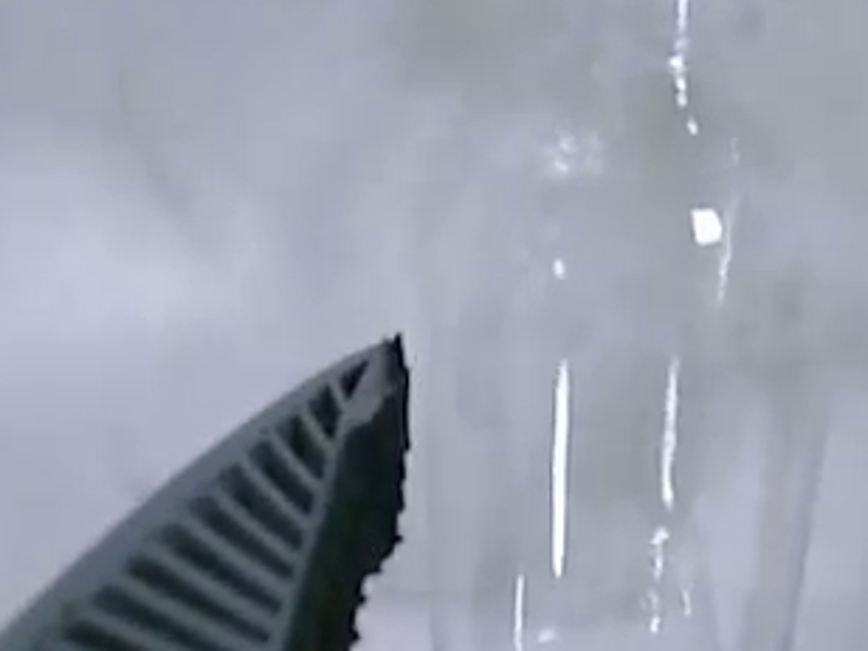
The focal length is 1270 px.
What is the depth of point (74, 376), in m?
0.160
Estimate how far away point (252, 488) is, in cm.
10.4
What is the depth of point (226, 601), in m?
0.093
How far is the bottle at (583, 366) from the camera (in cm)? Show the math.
True size ≈ 4.7 cm
Endpoints: (424, 366), (804, 366)
Apparent size = 804 − 424 = 380 px
Depth = focal length × true size / apparent size = 1270 × 4.7 / 380 = 15.7 cm
